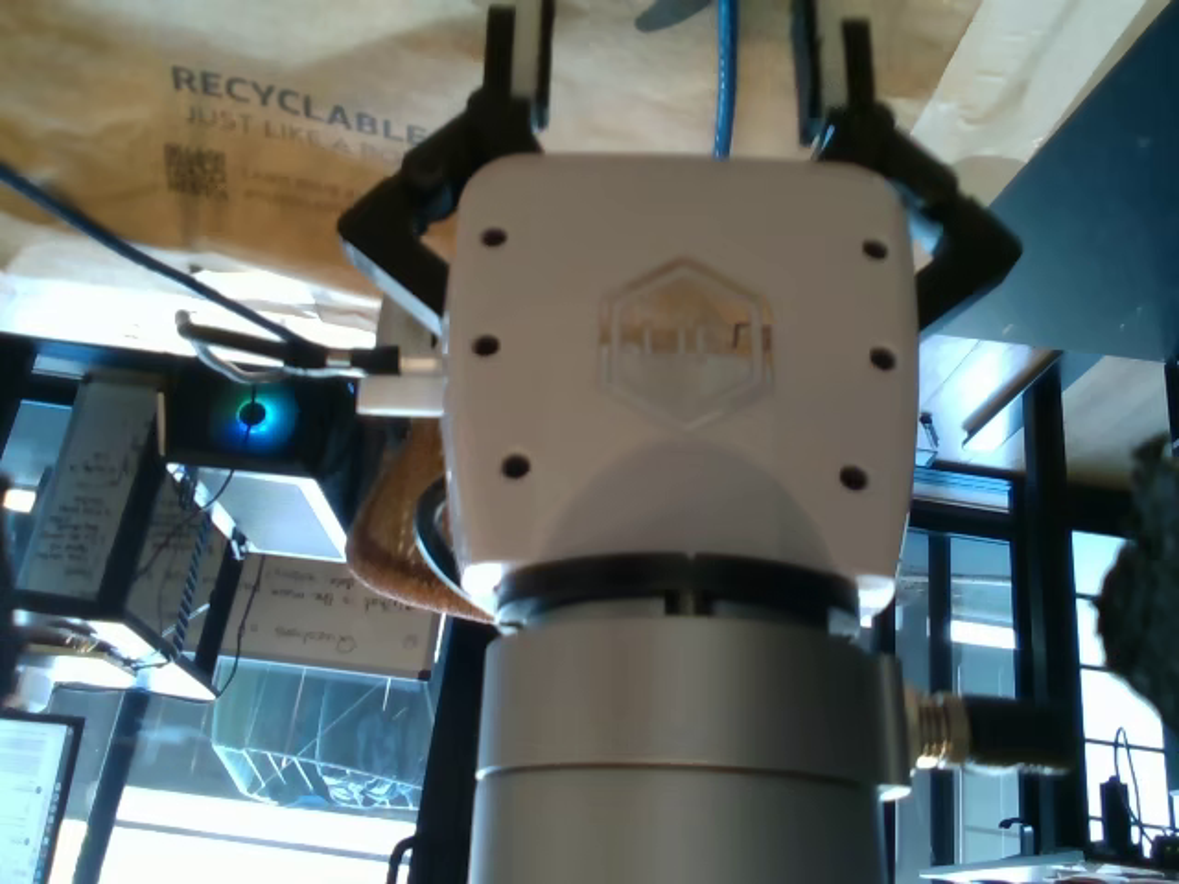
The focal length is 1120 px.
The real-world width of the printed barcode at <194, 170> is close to 0.9 inches.
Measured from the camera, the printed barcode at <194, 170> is 17.4 inches away.
